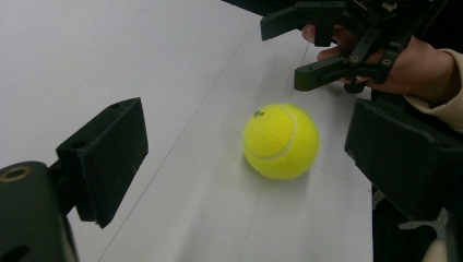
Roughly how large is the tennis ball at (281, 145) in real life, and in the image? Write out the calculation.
Physical size ~ 6.2 cm
Opposite edges: (281, 104), (281, 178)
Apparent size = 178 - 104 = 74 px
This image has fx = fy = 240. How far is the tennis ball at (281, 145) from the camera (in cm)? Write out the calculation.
Depth = focal length * physical size / apparent size = 240 * 6.2 / 74 = 20.1 cm
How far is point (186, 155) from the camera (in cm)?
22.4
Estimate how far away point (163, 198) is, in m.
0.196
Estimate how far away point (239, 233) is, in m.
0.193
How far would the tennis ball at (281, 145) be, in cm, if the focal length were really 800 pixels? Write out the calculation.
Depth = focal length * physical size / apparent size = 800 * 6.2 / 74 = 67.0 cm
